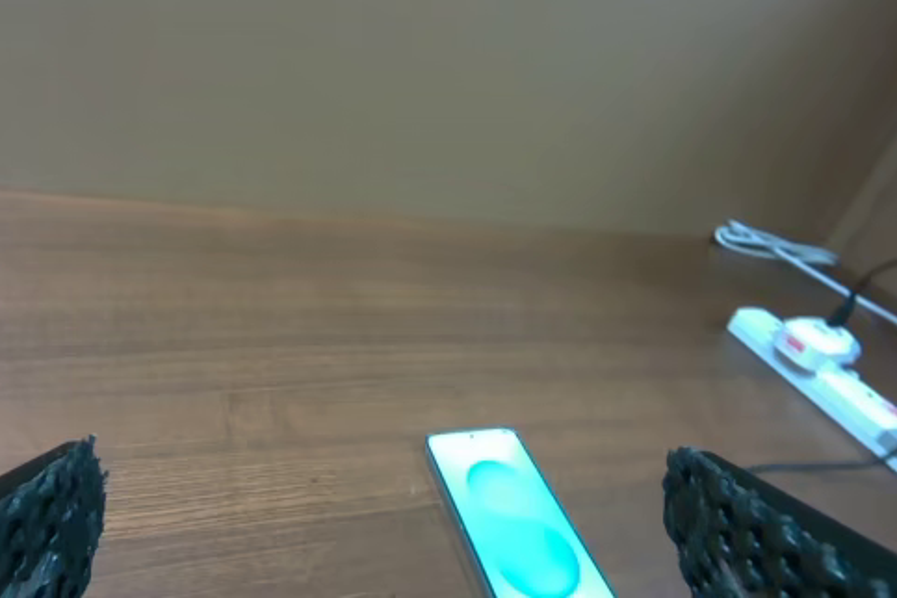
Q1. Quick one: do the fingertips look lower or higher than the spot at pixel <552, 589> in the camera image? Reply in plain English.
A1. The fingertips are higher in the camera image.

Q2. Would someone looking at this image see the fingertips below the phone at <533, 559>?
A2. No.

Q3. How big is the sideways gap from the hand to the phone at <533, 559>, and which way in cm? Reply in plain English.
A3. Roughly 7.7 cm to the right for the phone at <533, 559>.

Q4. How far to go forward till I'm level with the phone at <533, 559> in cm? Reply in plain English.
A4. Approximately 15.8 cm.

